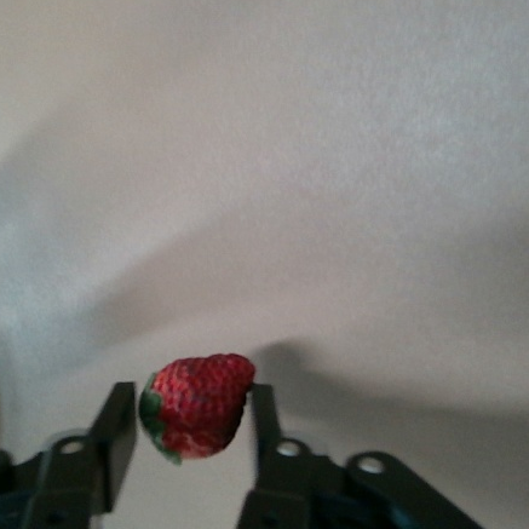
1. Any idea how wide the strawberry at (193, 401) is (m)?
approximately 0.033 m
